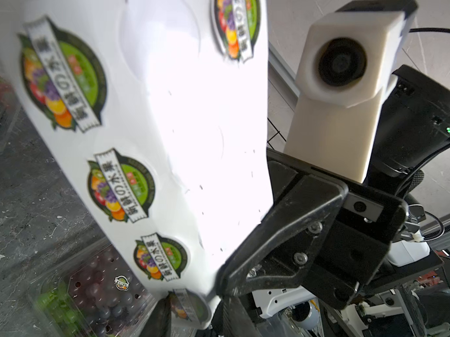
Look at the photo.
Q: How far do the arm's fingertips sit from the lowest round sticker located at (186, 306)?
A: About 0.3in from the lowest round sticker located at (186, 306).
